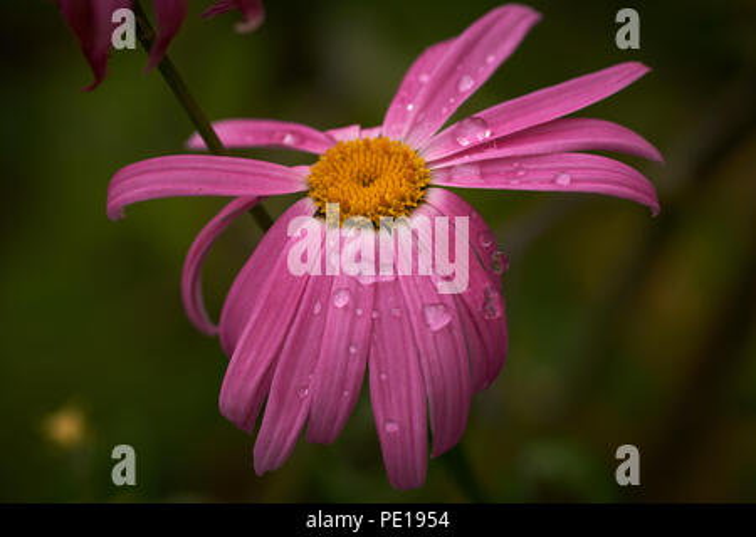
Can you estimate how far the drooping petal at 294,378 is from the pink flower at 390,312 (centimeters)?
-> 1.5 cm
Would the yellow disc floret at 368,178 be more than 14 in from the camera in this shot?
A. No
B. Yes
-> A
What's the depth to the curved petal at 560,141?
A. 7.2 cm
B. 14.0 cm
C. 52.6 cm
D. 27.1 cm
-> B
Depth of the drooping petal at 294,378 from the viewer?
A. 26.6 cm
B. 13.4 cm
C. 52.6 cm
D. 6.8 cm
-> B
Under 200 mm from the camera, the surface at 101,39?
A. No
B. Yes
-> B
